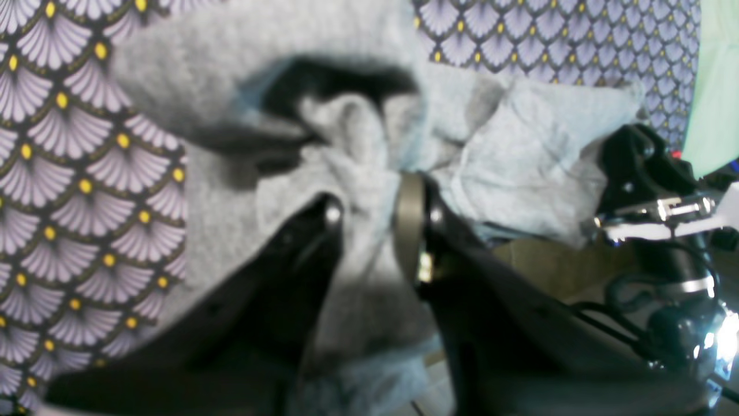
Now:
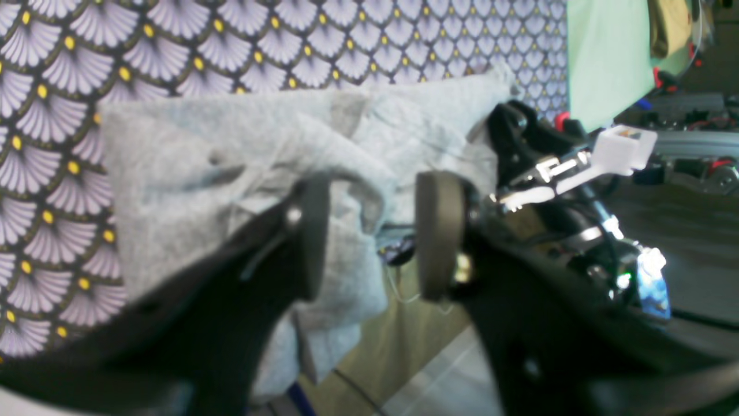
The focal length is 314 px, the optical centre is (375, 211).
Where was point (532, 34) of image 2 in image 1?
[669, 61]
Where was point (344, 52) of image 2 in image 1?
[493, 35]
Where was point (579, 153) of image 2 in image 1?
[704, 199]
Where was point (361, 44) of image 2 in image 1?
[510, 30]
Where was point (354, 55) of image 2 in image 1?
[500, 41]
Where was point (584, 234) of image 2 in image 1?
[685, 285]
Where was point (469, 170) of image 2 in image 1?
[572, 187]
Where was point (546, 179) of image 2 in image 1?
[662, 217]
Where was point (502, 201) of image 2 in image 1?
[605, 228]
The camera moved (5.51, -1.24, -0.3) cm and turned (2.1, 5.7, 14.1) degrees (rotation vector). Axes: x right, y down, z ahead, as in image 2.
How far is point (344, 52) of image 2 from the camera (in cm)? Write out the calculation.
In image 1: (493, 35)
Lens distortion: small
With the camera's turn undone = (493, 35) rotated by (-2.1, -5.7, -14.1) degrees = (414, 35)
Parallax in x = 414 - 344 = 70 px
Pixels from centre = 414 - 375 = 39 px
Depth = (focal length · move right - pixels from centre · move ahead) / parallax = (314 · 5.51 - 39 · (-0.3)) / 70 = (1730.14 - (-11.7)) / 70 = 1741.84 / 70 = 24.9 cm
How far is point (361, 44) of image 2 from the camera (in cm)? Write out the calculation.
In image 1: (510, 30)
Lens distortion: small
With the camera's turn undone = (510, 30) rotated by (-2.1, -5.7, -14.1) degrees = (429, 28)
Parallax in x = 429 - 361 = 68 px
Pixels from centre = 429 - 375 = 54 px
Depth = (focal length · move right - pixels from centre · move ahead) / parallax = (314 · 5.51 - 54 · (-0.3)) / 68 = (1730.14 - (-16.2)) / 68 = 1746.34 / 68 = 25.7 cm
